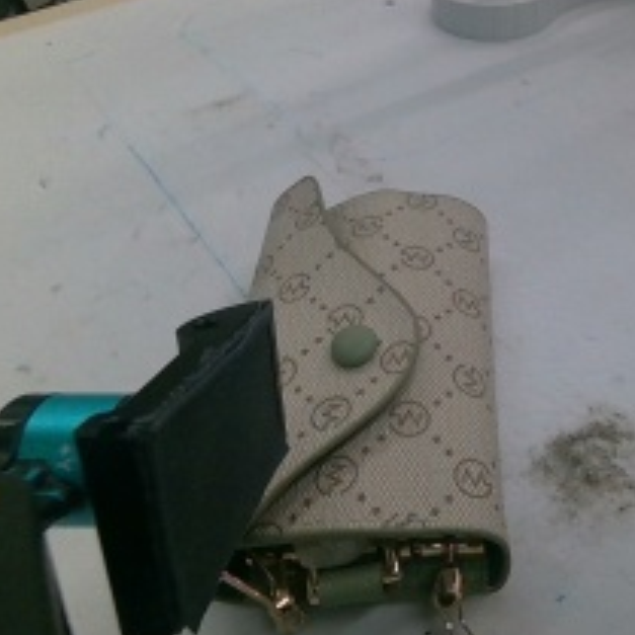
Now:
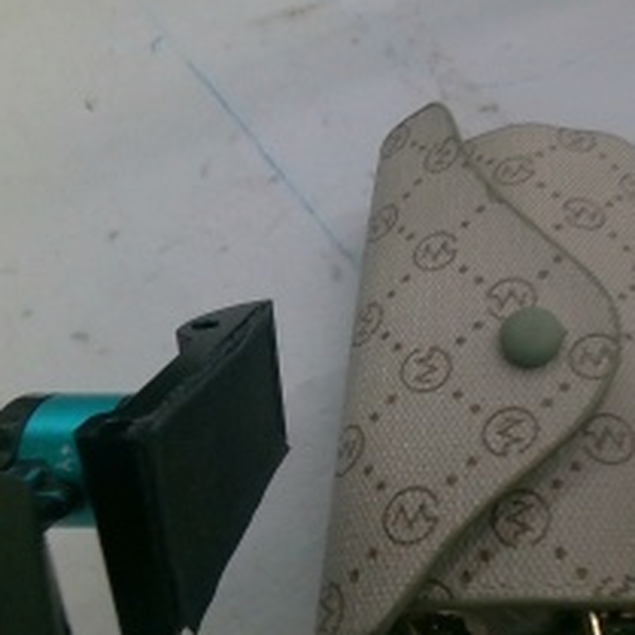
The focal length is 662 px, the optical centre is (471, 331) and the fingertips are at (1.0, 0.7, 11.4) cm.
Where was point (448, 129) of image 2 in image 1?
[314, 196]
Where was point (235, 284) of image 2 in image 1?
[154, 323]
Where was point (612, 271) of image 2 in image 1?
[432, 299]
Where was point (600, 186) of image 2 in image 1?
[434, 236]
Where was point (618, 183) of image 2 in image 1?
[450, 234]
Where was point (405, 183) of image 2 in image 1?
[281, 239]
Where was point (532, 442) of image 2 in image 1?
[344, 419]
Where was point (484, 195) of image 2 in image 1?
[333, 245]
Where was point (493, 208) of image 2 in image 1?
[339, 254]
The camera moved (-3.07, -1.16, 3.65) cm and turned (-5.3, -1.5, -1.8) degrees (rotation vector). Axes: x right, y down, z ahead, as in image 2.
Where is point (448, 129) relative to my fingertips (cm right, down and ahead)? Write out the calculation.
Match in image 1: (314, 196)
Lens distortion: small
Without the rotation = (314, 196) rotated by (5.3, 1.5, 1.8) degrees = (334, 127)
Shift in x = 334 - 448 = -114 px
Pixels from centre = 334 - 471 = -137 px
Depth = (focal length * move right - pixels from centre * move ahead) / shift = (662 * (-3.07) - (-137) * 3.65) / (-114) = (-2032.34 - (-500.05)) / (-114) = -1532.29 / (-114) = 13.4 cm
Right of the camera = (x - centre x) * depth / focal length = (448 - 471) * 13.4 / 662 = -0.5 cm
Down from the camera = (y - centre y) * depth / focal length = (129 - 331) * 13.4 / 662 = -4.1 cm
Offset = (right, down, depth) - fingertips = (-0.5, -4.1, 13.4) - (1.0, 0.7, 11.4) = (-1.5, -4.8, 2.0) cm
Is that point where the fingertips would close? no
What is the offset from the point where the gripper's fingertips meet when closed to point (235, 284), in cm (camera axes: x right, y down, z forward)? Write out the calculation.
Match in image 1: (154, 323)
Lens distortion: small
Without the rotation = (154, 323) rotated by (5.3, 1.5, 1.8) degrees = (175, 252)
Shift in x = 175 - 235 = -60 px
Pixels from centre = 175 - 471 = -296 px
Depth = (focal length * move right - pixels from centre * move ahead) / shift = (662 * (-3.07) - (-296) * 3.65) / (-60) = (-2032.34 - (-1080.4)) / (-60) = -951.94 / (-60) = 15.9 cm
Right of the camera = (x - centre x) * depth / focal length = (235 - 471) * 15.9 / 662 = -5.7 cm
Down from the camera = (y - centre y) * depth / focal length = (284 - 331) * 15.9 / 662 = -1.1 cm
Offset = (right, down, depth) - fingertips = (-5.7, -1.1, 15.9) - (1.0, 0.7, 11.4) = (-6.7, -1.8, 4.5) cm
Is that point where the fingertips would close? no
